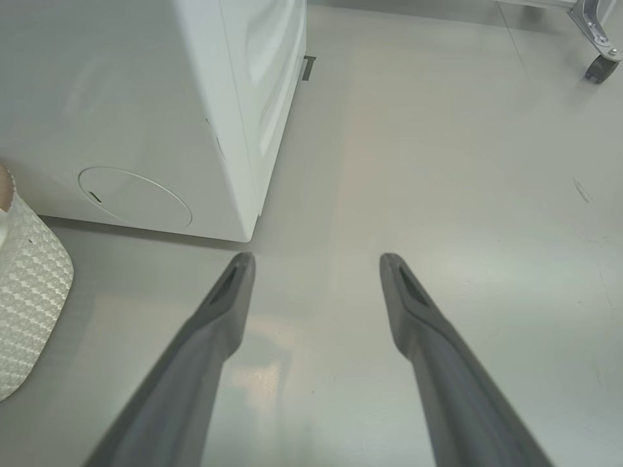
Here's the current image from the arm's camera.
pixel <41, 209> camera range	0.366 m.
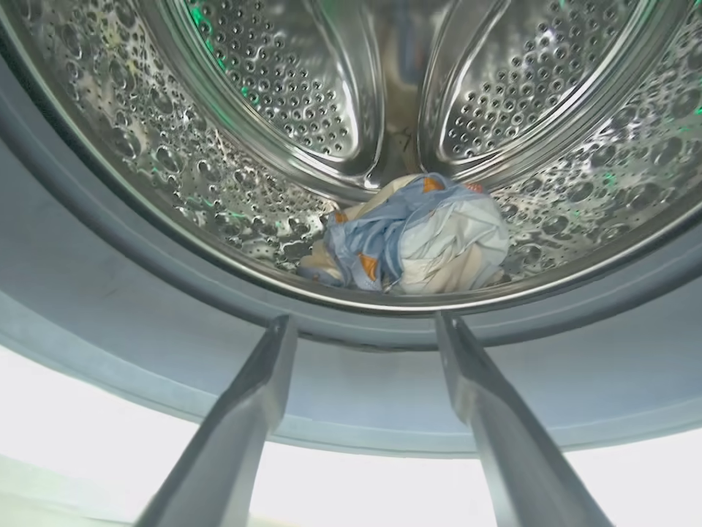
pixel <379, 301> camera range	0.226 m.
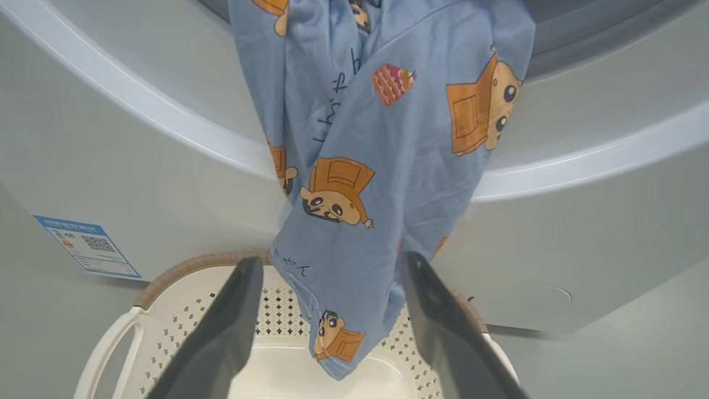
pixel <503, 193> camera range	0.241 m.
